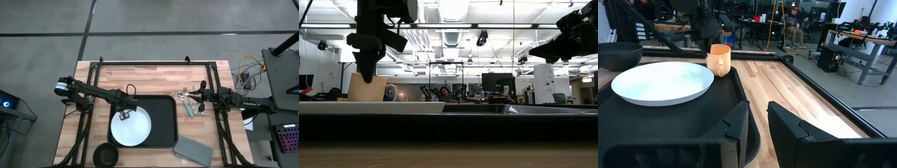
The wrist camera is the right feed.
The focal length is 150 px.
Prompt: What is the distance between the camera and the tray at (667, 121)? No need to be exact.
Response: ~31 centimetres

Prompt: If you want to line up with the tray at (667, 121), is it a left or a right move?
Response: Left

